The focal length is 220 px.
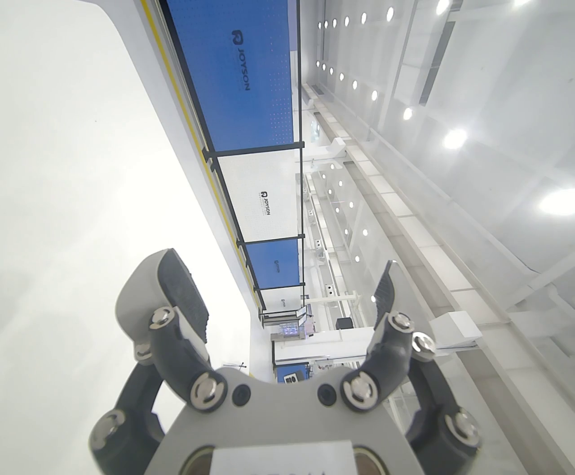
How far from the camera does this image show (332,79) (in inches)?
225.95

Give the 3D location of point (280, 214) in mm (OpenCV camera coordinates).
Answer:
(-47, -477, 2622)

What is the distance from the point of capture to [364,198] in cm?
481.8

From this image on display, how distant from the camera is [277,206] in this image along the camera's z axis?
2.55 metres

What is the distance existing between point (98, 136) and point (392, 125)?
491.6cm

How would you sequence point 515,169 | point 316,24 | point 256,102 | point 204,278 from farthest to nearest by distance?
point 316,24, point 515,169, point 256,102, point 204,278

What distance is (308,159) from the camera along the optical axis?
5.18m

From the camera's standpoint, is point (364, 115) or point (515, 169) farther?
point (364, 115)

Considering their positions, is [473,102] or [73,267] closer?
[73,267]

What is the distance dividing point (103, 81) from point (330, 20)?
7516mm

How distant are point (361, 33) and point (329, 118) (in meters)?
1.93

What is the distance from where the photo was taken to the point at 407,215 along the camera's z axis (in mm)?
3716

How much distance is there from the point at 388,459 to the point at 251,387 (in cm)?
3.9

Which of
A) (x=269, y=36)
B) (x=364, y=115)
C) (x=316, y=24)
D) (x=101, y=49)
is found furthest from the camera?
(x=316, y=24)

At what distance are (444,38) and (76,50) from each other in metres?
4.33

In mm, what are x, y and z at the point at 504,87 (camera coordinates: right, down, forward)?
(2393, -1791, 2065)

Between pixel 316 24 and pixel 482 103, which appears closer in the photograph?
pixel 482 103

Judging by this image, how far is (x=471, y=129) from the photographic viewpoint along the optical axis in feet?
8.26

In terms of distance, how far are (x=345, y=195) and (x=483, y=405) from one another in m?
4.72

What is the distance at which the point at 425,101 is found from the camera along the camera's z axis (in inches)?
126.62

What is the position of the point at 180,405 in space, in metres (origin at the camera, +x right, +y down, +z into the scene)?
(-0.179, 0.263, 0.344)

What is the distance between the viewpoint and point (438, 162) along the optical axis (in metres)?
3.09

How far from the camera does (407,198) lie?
3805 millimetres
